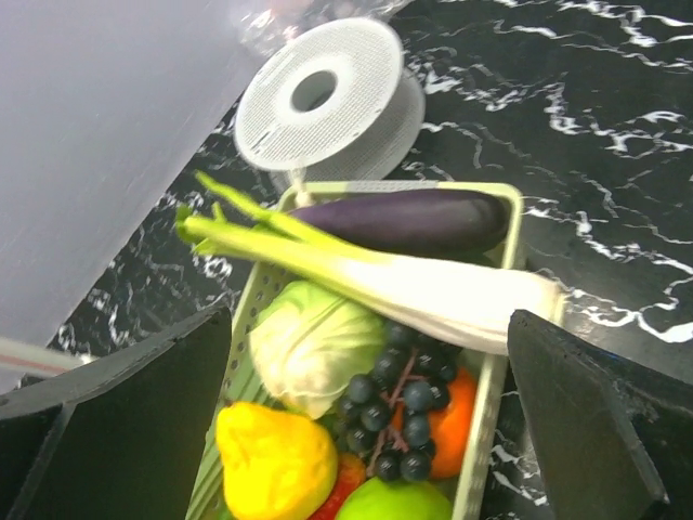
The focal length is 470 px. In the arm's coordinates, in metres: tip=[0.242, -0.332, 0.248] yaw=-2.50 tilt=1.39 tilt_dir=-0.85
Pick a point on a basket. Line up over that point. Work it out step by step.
Basket: at (486, 365)
Where the gripper would land: (477, 408)
Error right in the image ~ 0.009 m
Error up in the image ~ 0.023 m
Image right, in the arm's axes = (cos(yaw), sin(yaw)) = (cos(-2.50), sin(-2.50)) = (-0.801, -0.598)
Image up, in the arm's axes = (-sin(yaw), cos(yaw)) = (0.598, -0.801)
Move = error right * image right + error up * image up = 0.009 * (-0.801, -0.598) + 0.023 * (0.598, -0.801) = (0.007, -0.024) m
Goal = tip + move = (0.242, -0.332) + (0.007, -0.024) = (0.249, -0.356) m
Length of the move = sqrt(0.007**2 + (-0.024)**2) = 0.025 m
Lined up before the move (within 0.02 m)? 0.025 >= 0.02, so no
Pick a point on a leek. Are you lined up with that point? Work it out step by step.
Leek: at (455, 300)
Where the gripper would land: (477, 408)
Error right in the image ~ 0.007 m, ignoring height (the point only appears left of the landing spot because of the viewpoint)
Error up in the image ~ 0.044 m
Image right, in the arm's axes = (cos(yaw), sin(yaw)) = (cos(-2.50), sin(-2.50)) = (-0.801, -0.598)
Image up, in the arm's axes = (-sin(yaw), cos(yaw)) = (0.598, -0.801)
Move = error right * image right + error up * image up = 0.007 * (-0.801, -0.598) + 0.044 * (0.598, -0.801) = (0.021, -0.039) m
Goal = tip + move = (0.242, -0.332) + (0.021, -0.039) = (0.263, -0.371) m
Length of the move = sqrt(0.021**2 + (-0.039)**2) = 0.044 m
Lined up (within 0.02 m)? 0.044 >= 0.02, so no
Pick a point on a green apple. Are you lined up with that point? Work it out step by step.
Green apple: at (381, 501)
Where the gripper would land: (477, 408)
Error right in the image ~ -0.063 m
Error up in the image ~ -0.048 m
Image right, in the arm's axes = (cos(yaw), sin(yaw)) = (cos(-2.50), sin(-2.50)) = (-0.801, -0.598)
Image up, in the arm's axes = (-sin(yaw), cos(yaw)) = (0.598, -0.801)
Move = error right * image right + error up * image up = -0.063 * (-0.801, -0.598) + (-0.048) * (0.598, -0.801) = (0.022, 0.076) m
Goal = tip + move = (0.242, -0.332) + (0.022, 0.076) = (0.264, -0.256) m
Length of the move = sqrt(0.022**2 + 0.076**2) = 0.079 m
Lined up (within 0.02 m)? 0.079 >= 0.02, so no
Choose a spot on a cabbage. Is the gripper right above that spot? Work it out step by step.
Cabbage: at (317, 336)
Where the gripper would land: (477, 408)
Error right in the image ~ -0.087 m
Error up in the image ~ 0.044 m
Image right, in the arm's axes = (cos(yaw), sin(yaw)) = (cos(-2.50), sin(-2.50)) = (-0.801, -0.598)
Image up, in the arm's axes = (-sin(yaw), cos(yaw)) = (0.598, -0.801)
Move = error right * image right + error up * image up = -0.087 * (-0.801, -0.598) + 0.044 * (0.598, -0.801) = (0.096, 0.017) m
Goal = tip + move = (0.242, -0.332) + (0.096, 0.017) = (0.338, -0.315) m
Length of the move = sqrt(0.096**2 + 0.017**2) = 0.097 m
Lined up (within 0.02 m)? 0.097 >= 0.02, so no
